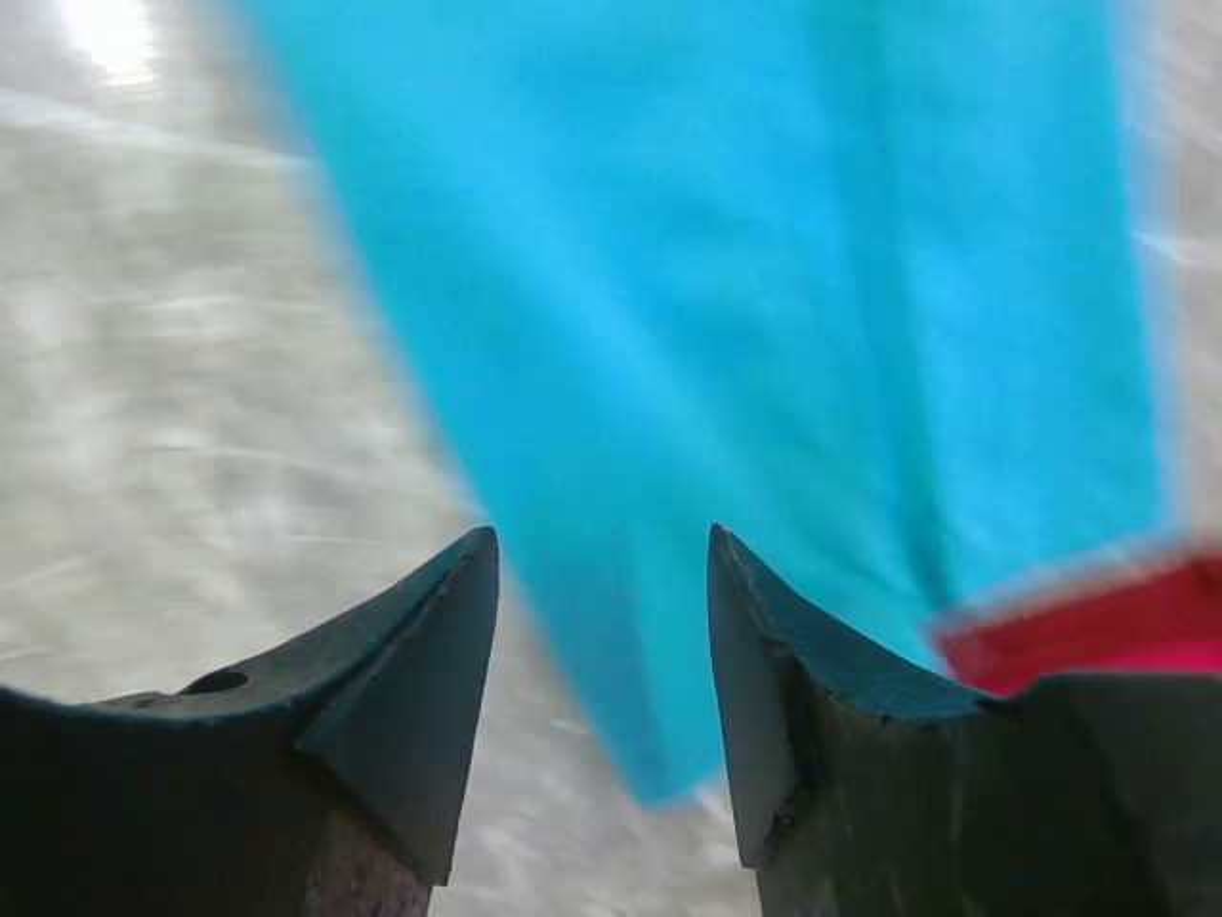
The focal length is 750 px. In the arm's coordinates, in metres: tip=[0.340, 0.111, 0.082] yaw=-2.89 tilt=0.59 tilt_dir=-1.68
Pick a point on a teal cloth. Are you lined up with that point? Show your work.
Teal cloth: pixel (764, 287)
Where the gripper would land: (552, 441)
Gap right in the image ≈ 0.061 m
Gap up in the image ≈ 0.042 m
Image right, in the arm's axes = (cos(yaw), sin(yaw)) = (cos(-2.89), sin(-2.89)) = (-0.969, -0.249)
Image up, in the arm's axes = (-sin(yaw), cos(yaw)) = (0.249, -0.969)
Move = gap right × image right + gap up × image up = 0.061 × (-0.969, -0.249) + 0.042 × (0.249, -0.969) = (-0.049, -0.056) m
New position = tip + move = (0.340, 0.111) + (-0.049, -0.056) = (0.291, 0.055) m
Length of the move = √((-0.049)² + (-0.056)²) = 0.074 m
Lined up (within 0.02 m)? 0.074 ≥ 0.02, so no
